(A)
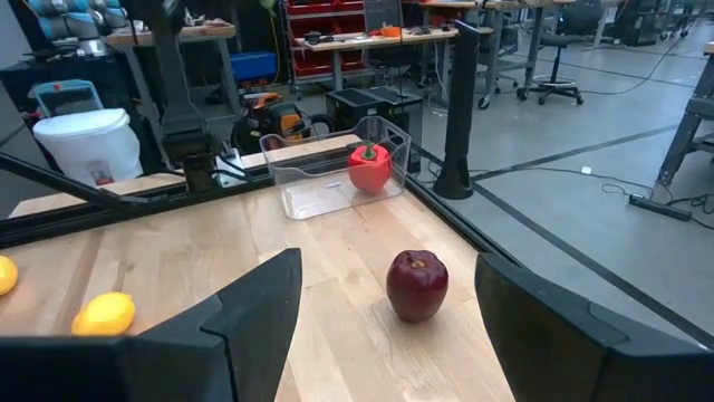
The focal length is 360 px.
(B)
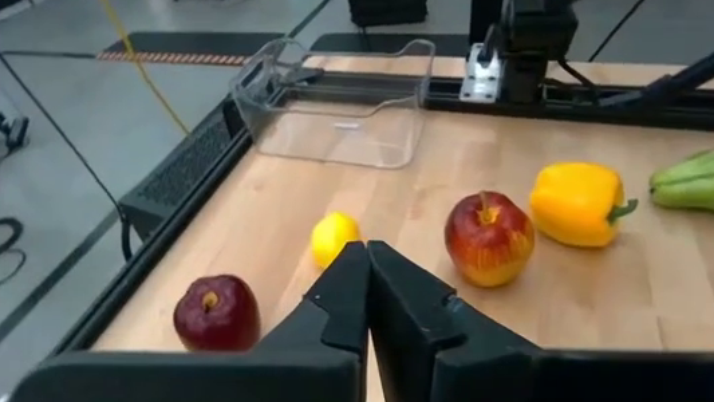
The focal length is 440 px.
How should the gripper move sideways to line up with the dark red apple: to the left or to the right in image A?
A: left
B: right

B: right

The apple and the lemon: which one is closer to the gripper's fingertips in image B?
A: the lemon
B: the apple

B: the apple

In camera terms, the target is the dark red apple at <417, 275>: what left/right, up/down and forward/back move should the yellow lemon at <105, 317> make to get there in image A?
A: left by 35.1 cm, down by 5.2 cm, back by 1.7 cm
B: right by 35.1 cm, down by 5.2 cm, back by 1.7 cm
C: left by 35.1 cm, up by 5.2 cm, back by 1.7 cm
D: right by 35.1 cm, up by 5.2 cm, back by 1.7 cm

D: right by 35.1 cm, up by 5.2 cm, back by 1.7 cm

